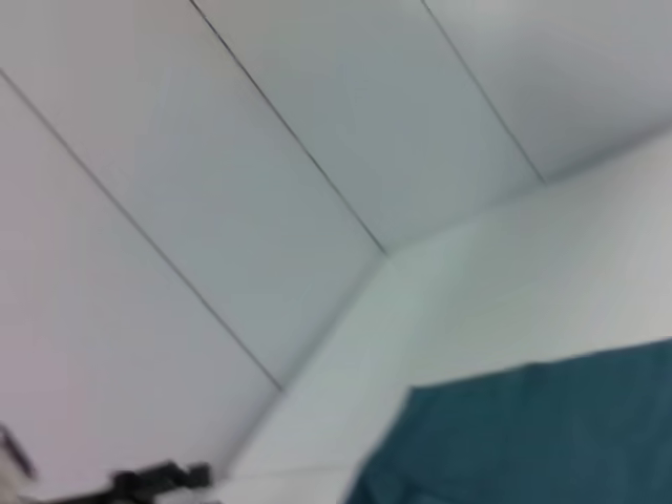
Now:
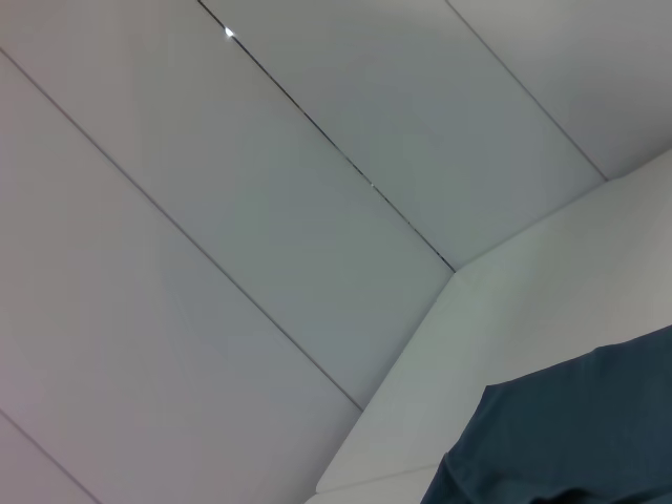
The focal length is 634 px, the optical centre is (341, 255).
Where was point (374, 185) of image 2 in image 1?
[313, 160]
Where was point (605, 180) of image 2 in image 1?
[542, 181]
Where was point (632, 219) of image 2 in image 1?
[565, 228]
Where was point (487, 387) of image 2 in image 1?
[410, 387]
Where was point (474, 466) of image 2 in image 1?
[391, 474]
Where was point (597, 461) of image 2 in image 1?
[515, 486]
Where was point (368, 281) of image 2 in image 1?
[298, 259]
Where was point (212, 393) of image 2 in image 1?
[124, 367]
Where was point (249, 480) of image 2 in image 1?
[157, 459]
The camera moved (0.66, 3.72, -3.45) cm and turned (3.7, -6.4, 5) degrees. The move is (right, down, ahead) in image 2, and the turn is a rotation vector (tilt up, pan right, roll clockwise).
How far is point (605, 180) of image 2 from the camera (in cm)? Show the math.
Same point in image 1: (542, 181)
Lens distortion: small
With the camera's turn undone = (542, 181) rotated by (-3.7, 6.4, -5) degrees = (616, 199)
Shift in y = 199 - 180 = 19 px
Pixels from centre = 199 - 255 = -56 px
Depth = (focal length · move down - pixels from centre · move ahead) / shift = (634 · 3.72 - (-56) · (-3.45)) / 19 = (2358.48 - 193.2) / 19 = 2165.28 / 19 = 114.0 cm
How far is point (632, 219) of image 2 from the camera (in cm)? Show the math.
Same point in image 1: (565, 228)
Lens distortion: small
With the camera's turn undone = (565, 228) rotated by (-3.7, 6.4, -5) degrees = (646, 245)
Shift in y = 245 - 219 = 26 px
Pixels from centre = 245 - 255 = -10 px
Depth = (focal length · move down - pixels from centre · move ahead) / shift = (634 · 3.72 - (-10) · (-3.45)) / 26 = (2358.48 - 34.5) / 26 = 2323.98 / 26 = 89.4 cm
